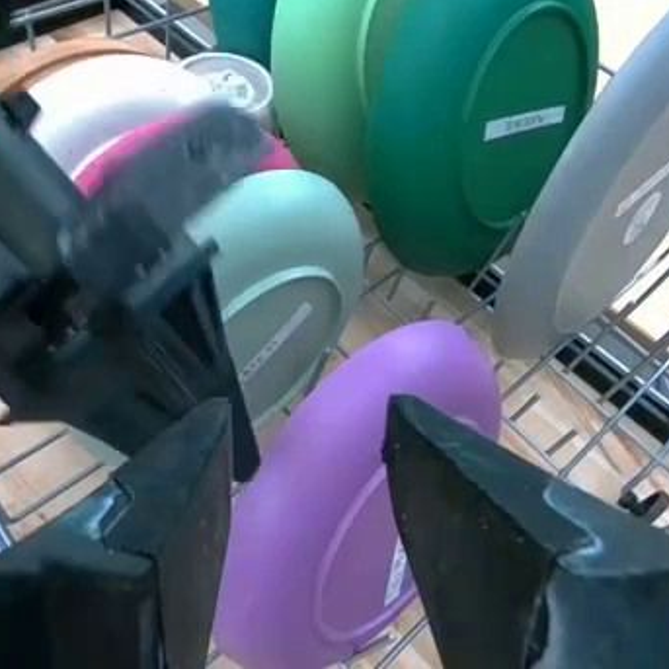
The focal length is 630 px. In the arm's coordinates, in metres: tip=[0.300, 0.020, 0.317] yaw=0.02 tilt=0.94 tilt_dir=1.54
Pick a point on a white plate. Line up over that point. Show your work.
White plate: at (110, 92)
Going straight down, the gripper lands at: (235, 637)
Error right in the picture ≈ -0.080 m
Error up in the picture ≈ 0.227 m
Picture right, in the arm's axes = (cos(yaw), sin(yaw)) = (cos(0.02), sin(0.02)) = (1.000, 0.020)
Picture up, in the arm's axes = (-sin(yaw), cos(yaw)) = (-0.020, 1.000)
Move = error right × picture right + error up × picture up = -0.080 × (1.000, 0.020) + 0.227 × (-0.020, 1.000) = (-0.085, 0.225) m
New position = tip + move = (0.300, 0.020) + (-0.085, 0.225) = (0.215, 0.245) m
Length of the move = √((-0.085)² + 0.225²) = 0.241 m
Lined up before the move (within 0.02 m)? 0.241 ≥ 0.02, so no
